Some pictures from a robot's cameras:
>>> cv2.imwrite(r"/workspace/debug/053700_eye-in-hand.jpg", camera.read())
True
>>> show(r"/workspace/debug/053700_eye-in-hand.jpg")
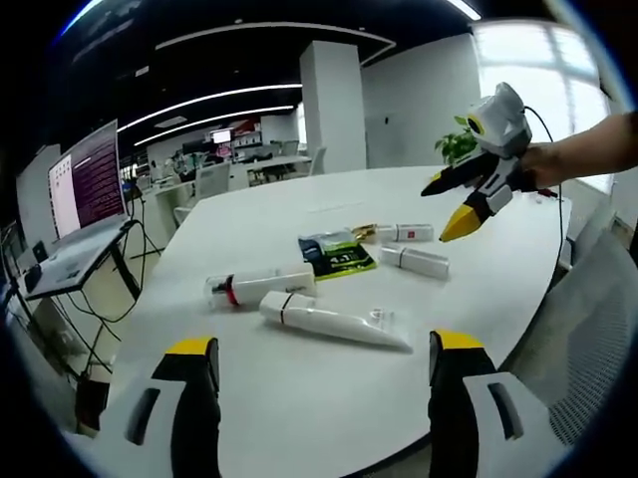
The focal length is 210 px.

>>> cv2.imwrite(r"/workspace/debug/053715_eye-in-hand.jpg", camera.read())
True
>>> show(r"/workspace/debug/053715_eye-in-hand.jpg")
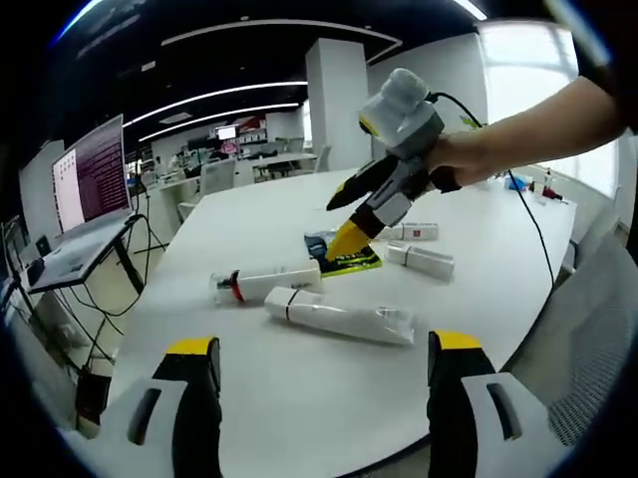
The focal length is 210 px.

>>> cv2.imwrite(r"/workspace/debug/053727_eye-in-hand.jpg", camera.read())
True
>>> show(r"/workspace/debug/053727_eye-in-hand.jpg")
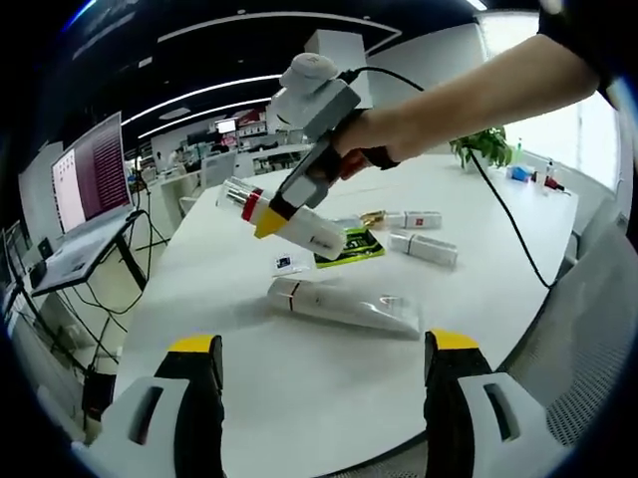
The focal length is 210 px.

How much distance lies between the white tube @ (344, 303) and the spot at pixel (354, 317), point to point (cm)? 1.9 cm
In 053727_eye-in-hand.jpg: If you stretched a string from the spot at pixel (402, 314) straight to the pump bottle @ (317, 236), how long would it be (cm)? 13.8 cm
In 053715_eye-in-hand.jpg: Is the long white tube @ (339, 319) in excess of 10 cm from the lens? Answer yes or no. yes
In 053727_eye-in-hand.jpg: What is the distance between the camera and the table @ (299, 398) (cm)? 15.6 cm
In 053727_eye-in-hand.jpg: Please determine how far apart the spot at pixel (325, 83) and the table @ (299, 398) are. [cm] 29.1 cm
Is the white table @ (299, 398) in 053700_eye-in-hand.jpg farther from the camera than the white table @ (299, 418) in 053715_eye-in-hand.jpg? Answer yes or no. yes
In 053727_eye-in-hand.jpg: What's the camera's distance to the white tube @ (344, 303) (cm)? 23.1 cm
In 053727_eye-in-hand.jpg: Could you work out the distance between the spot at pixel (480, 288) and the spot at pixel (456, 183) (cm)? 61.3 cm
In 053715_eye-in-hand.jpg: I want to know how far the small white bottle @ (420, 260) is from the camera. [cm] 31.6 cm
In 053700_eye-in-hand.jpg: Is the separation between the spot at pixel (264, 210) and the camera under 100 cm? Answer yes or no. yes
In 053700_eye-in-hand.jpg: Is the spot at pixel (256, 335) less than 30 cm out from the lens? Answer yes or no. yes
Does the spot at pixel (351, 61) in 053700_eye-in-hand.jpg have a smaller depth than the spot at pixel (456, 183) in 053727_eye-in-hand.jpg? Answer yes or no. no
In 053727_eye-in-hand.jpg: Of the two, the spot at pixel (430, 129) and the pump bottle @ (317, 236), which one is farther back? the pump bottle @ (317, 236)
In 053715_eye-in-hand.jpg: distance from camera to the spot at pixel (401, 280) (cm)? 30.9 cm
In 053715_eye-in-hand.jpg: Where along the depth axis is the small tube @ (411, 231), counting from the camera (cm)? 40.8 cm
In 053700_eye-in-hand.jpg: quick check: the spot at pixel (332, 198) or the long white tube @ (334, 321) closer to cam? the long white tube @ (334, 321)
